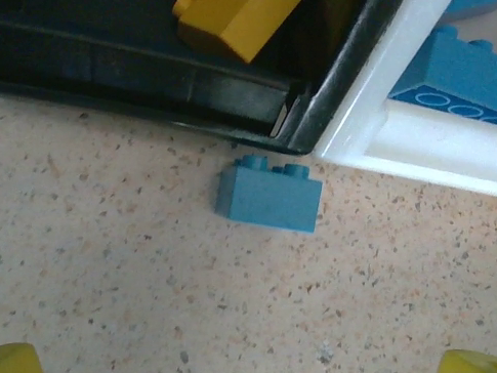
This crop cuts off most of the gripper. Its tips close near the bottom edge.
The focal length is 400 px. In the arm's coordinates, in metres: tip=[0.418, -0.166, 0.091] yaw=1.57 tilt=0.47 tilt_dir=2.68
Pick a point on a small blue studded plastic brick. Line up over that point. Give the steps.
Small blue studded plastic brick: pixel (278, 198)
Where the gripper would land: (198, 293)
Offset right in the image ≈ 0.024 m
Offset up in the image ≈ 0.040 m
Image right, in the arm's axes = (cos(yaw), sin(yaw)) = (cos(1.57), sin(1.57)) = (0.001, 1.000)
Image up, in the arm's axes = (-sin(yaw), cos(yaw)) = (-1.000, 0.001)
Move = offset right × image right + offset up × image up = 0.024 × (0.001, 1.000) + 0.040 × (-1.000, 0.001) = (-0.040, 0.024) m
Goal = tip + move = (0.418, -0.166) + (-0.040, 0.024) = (0.378, -0.142) m
Length of the move = √((-0.040)² + 0.024²) = 0.047 m
Lined up before the move (within 0.02 m)? 0.047 ≥ 0.02, so no
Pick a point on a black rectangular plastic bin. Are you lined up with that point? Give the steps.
Black rectangular plastic bin: pixel (80, 41)
Where the gripper would land: (198, 293)
Offset right in the image ≈ -0.038 m
Offset up in the image ≈ 0.084 m
Image right, in the arm's axes = (cos(yaw), sin(yaw)) = (cos(1.57), sin(1.57)) = (0.001, 1.000)
Image up, in the arm's axes = (-sin(yaw), cos(yaw)) = (-1.000, 0.001)
Move = offset right × image right + offset up × image up = -0.038 × (0.001, 1.000) + 0.084 × (-1.000, 0.001) = (-0.084, -0.038) m
Goal = tip + move = (0.418, -0.166) + (-0.084, -0.038) = (0.334, -0.204) m
Length of the move = √((-0.084)² + (-0.038)²) = 0.092 m
Lined up (within 0.02 m)? 0.092 ≥ 0.02, so no
